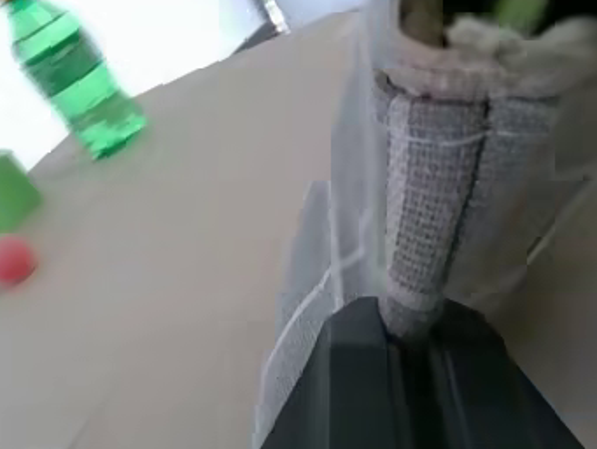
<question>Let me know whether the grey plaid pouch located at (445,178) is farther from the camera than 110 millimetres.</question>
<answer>no</answer>
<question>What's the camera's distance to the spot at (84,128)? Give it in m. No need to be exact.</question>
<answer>0.64 metres</answer>
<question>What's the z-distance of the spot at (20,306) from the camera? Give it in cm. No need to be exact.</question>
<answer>43 centimetres</answer>
